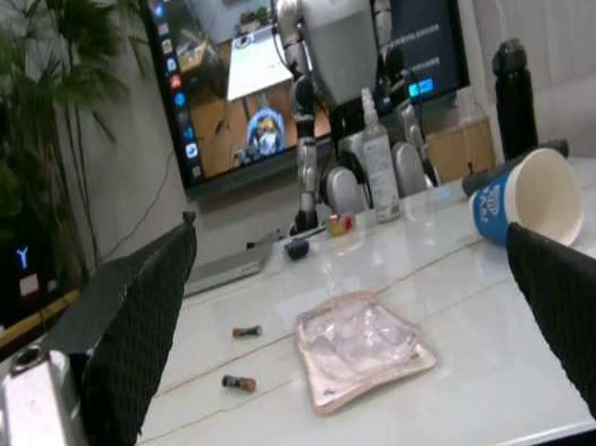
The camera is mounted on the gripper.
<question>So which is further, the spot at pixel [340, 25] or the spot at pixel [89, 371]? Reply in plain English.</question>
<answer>the spot at pixel [340, 25]</answer>
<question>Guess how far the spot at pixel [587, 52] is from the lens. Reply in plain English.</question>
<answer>Around 1298 mm.</answer>
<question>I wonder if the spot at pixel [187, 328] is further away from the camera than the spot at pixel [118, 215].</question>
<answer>No</answer>
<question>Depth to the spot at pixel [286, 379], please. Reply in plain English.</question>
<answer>Its depth is about 352 mm.</answer>
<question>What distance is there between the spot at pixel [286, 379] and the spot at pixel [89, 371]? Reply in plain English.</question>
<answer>Estimated: 299 mm.</answer>
